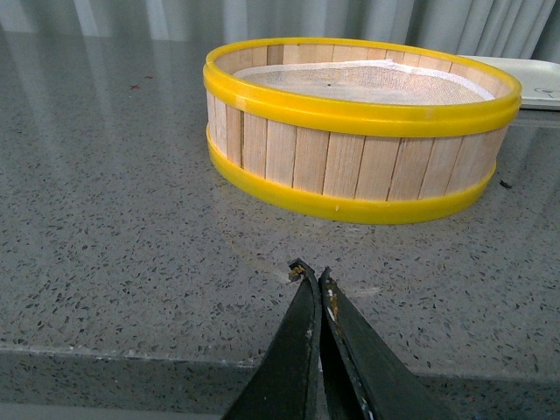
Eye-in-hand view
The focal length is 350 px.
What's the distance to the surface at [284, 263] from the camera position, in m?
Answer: 0.168 metres
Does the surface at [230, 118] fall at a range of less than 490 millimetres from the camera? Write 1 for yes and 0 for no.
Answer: 1
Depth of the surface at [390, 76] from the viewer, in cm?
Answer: 33.9 centimetres
